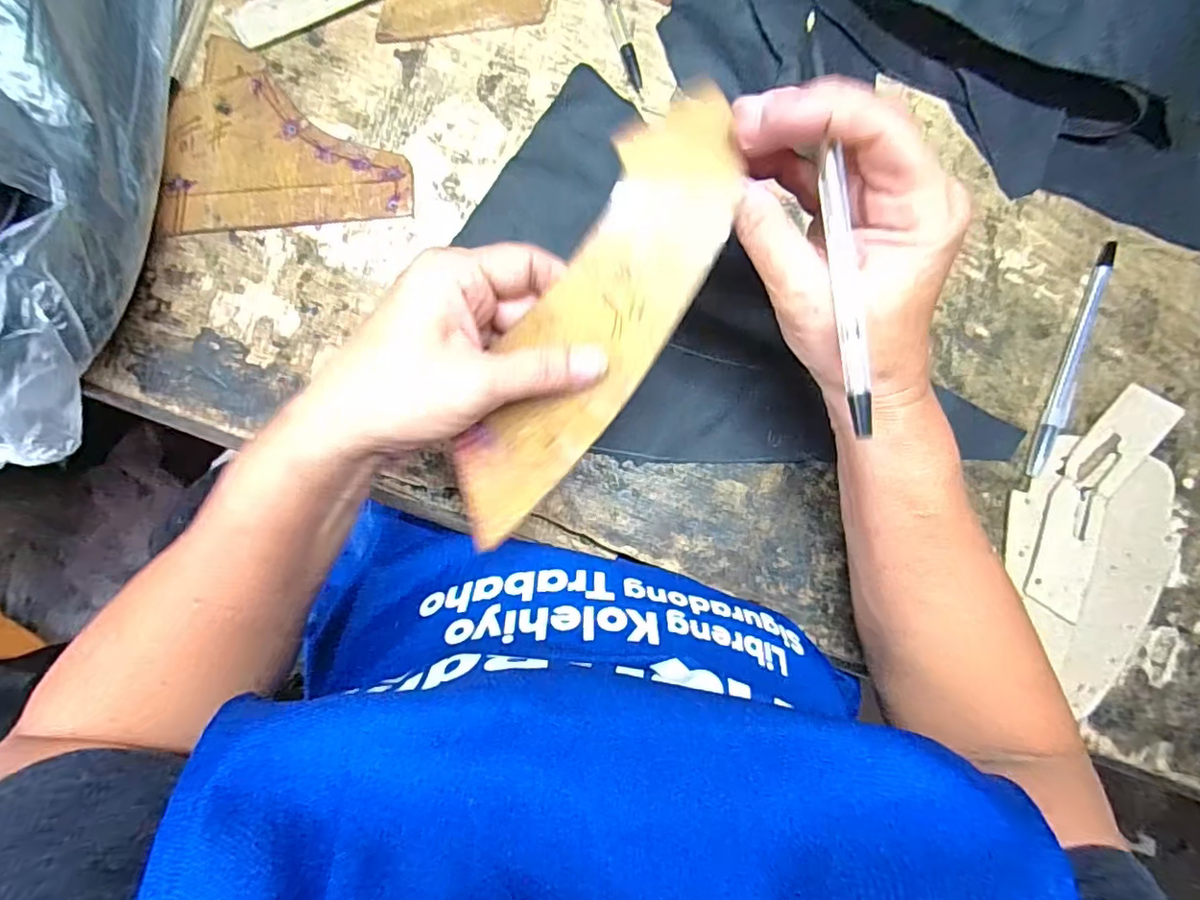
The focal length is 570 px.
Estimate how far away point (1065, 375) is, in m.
0.33
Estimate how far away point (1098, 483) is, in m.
0.34
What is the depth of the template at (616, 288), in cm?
23.3
